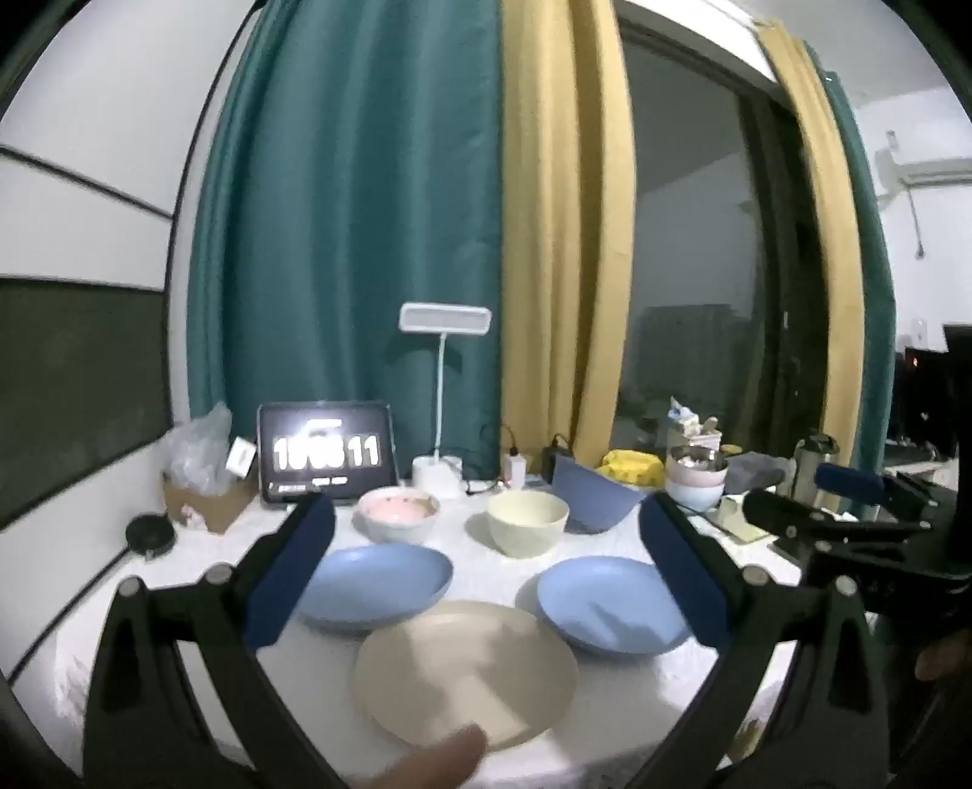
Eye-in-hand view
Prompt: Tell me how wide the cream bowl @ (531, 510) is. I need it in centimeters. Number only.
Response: 10.2

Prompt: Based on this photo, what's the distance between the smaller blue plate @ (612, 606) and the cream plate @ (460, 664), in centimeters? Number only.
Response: 18.9

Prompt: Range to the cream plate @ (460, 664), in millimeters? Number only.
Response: 276

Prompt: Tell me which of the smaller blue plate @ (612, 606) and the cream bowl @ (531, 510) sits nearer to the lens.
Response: smaller blue plate

